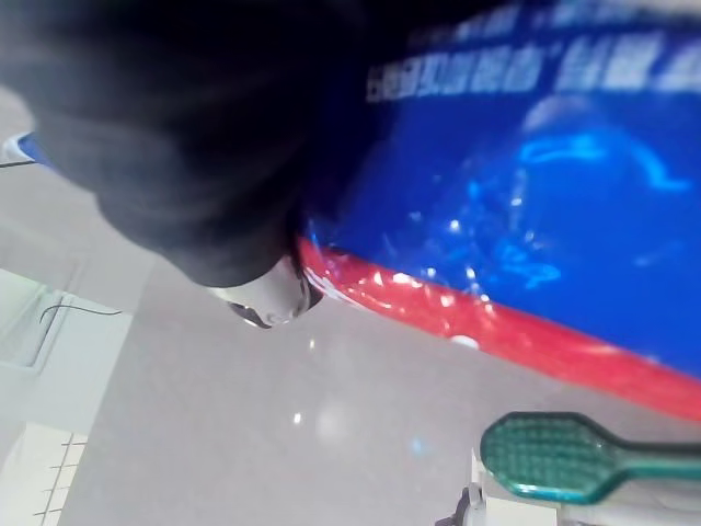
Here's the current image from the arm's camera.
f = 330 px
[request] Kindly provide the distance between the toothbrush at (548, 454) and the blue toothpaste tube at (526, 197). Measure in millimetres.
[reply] 59 millimetres
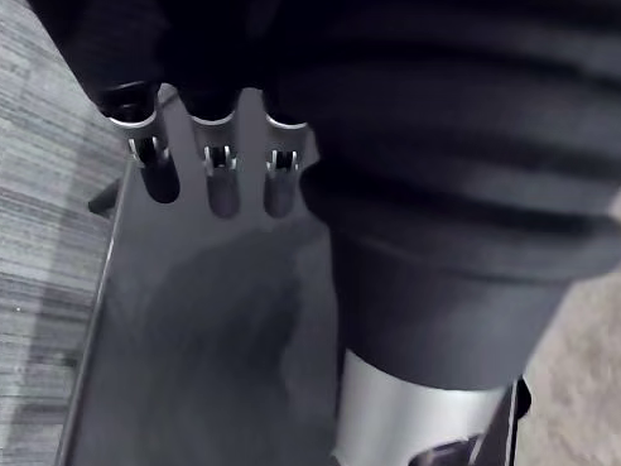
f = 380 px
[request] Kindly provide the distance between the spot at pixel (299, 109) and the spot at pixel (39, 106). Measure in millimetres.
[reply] 667 millimetres
